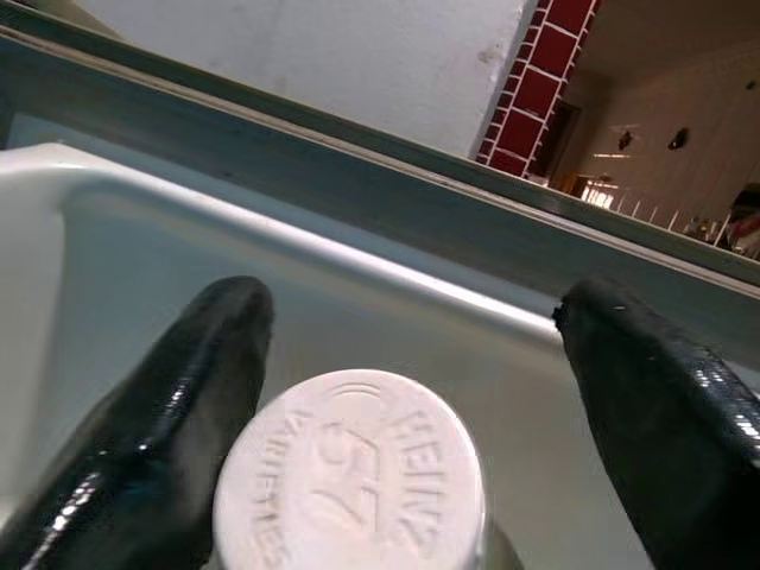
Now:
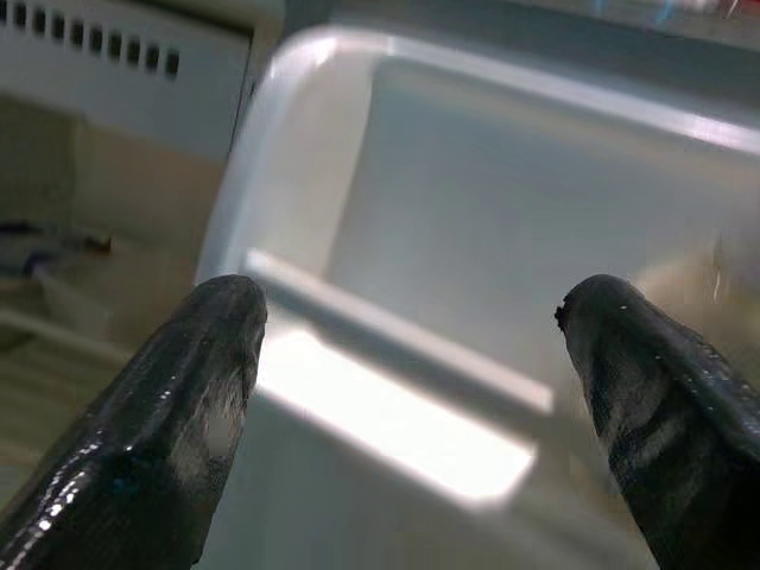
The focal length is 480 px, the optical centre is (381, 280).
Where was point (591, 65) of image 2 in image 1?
[339, 208]
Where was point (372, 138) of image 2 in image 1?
[56, 295]
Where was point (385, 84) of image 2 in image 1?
[70, 227]
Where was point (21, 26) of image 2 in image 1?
out of view
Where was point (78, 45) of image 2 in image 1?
out of view
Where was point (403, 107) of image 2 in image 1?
[102, 254]
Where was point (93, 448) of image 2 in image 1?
on the gripper
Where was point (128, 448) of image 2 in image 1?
on the gripper
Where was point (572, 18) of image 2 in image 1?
[315, 153]
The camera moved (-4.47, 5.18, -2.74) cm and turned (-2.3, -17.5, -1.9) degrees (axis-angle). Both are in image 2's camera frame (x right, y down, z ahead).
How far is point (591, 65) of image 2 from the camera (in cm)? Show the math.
Same point in image 1: (339, 208)
Lens distortion: small
Without the rotation = (339, 208) rotated by (2.3, 17.5, 1.9) degrees = (490, 187)
Parallax in y = 187 − 65 = 122 px
Pixels from centre = 187 − 280 = -93 px
Depth = (focal length × move down − pixels from centre × move ahead) / parallax = (480 × 5.18 − (-93) × (-2.74)) / 122 = (2486.4 − 254.82) / 122 = 2231.58 / 122 = 18.3 cm
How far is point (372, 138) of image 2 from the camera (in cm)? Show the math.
Same point in image 1: (56, 295)
Lens distortion: small
Without the rotation = (56, 295) rotated by (2.3, 17.5, 1.9) degrees = (238, 268)
Parallax in x = 238 − 372 = -134 px
Pixels from centre = 238 − 381 = -143 px
Depth = (focal length × move right − pixels from centre × move ahead) / parallax = (480 × (-4.47) − (-143) × (-2.74)) / (-134) = (-2145.6 − 391.82) / (-134) = -2537.42 / (-134) = 18.9 cm
